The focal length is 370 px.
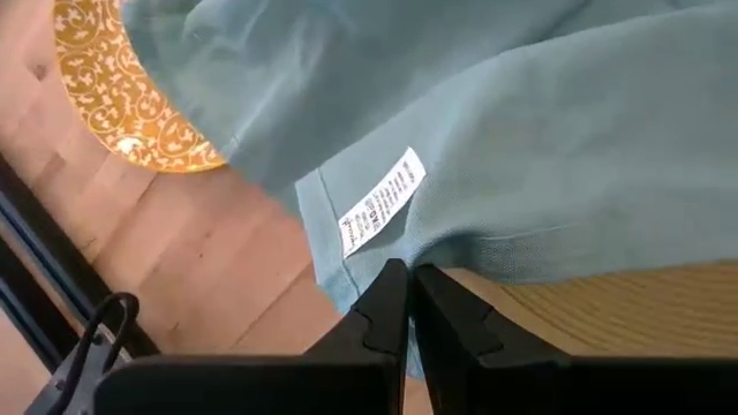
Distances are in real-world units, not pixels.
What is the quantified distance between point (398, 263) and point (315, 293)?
161mm

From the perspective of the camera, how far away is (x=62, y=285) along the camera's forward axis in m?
0.28

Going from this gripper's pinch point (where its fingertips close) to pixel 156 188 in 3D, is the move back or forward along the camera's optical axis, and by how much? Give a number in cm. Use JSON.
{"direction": "forward", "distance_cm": 16.7}

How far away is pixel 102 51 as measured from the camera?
269 mm

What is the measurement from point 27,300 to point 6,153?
127 millimetres

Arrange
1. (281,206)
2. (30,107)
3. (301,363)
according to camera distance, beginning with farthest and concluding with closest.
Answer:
1. (30,107)
2. (281,206)
3. (301,363)

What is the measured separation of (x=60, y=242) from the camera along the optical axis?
0.29 m

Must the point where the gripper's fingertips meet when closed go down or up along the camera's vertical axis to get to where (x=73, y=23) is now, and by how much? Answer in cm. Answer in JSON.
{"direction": "up", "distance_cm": 14.9}

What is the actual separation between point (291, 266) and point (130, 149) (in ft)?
0.45

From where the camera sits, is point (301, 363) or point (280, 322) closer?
point (301, 363)

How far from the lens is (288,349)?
0.26m

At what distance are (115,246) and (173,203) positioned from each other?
0.07 m

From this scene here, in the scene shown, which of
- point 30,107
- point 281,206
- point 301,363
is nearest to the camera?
point 301,363

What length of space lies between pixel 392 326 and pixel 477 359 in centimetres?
1.6

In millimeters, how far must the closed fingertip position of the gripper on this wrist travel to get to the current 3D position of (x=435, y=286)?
27

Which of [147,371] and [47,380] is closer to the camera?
[147,371]

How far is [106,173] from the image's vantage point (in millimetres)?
287

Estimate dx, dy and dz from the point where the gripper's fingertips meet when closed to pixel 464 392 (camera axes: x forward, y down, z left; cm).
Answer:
(-5.0, 1.0, -0.5)

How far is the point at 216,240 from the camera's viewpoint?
266mm

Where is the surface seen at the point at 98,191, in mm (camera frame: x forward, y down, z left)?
(291, -15, 215)

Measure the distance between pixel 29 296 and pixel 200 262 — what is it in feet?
0.48

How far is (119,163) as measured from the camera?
11.17 inches

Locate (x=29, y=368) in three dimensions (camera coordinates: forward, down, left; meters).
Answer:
(0.288, 0.122, 0.267)

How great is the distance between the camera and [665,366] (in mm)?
34

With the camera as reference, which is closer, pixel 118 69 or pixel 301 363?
pixel 301 363

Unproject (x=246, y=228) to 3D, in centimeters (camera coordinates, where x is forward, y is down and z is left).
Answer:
(25.9, 1.2, 8.7)

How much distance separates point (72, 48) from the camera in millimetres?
264
